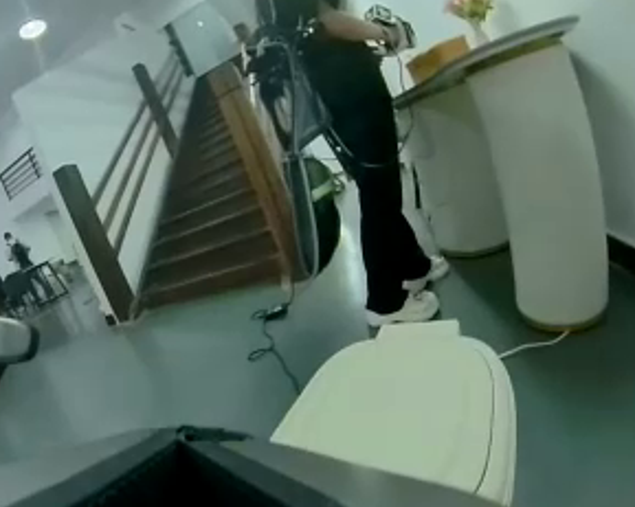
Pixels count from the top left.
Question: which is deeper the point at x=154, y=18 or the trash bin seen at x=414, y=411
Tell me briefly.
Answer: The point at x=154, y=18 is farther.

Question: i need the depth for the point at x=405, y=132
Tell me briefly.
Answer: Roughly 5.2 feet from the viewpoint.

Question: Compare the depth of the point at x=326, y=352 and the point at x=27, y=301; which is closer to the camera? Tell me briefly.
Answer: The point at x=326, y=352, it seems.

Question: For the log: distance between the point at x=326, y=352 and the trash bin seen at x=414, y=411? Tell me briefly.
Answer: About 3.1 feet apart.

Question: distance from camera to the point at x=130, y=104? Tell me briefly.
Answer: Roughly 10.6 feet.

